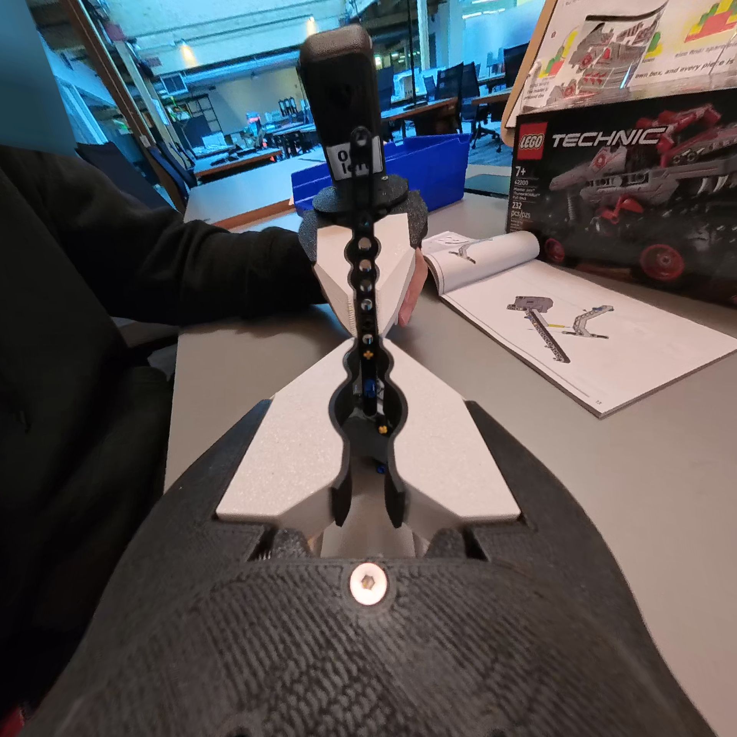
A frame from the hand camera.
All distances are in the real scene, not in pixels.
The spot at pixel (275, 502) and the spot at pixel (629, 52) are 54.5 centimetres apart.
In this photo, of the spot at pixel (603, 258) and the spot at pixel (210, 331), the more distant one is the spot at pixel (210, 331).
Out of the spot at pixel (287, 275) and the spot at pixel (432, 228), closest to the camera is the spot at pixel (287, 275).
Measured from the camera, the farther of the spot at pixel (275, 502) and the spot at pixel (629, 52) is the spot at pixel (629, 52).
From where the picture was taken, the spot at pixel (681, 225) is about 24.7 centimetres away.
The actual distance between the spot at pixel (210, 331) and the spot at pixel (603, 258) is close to 44.9 centimetres.
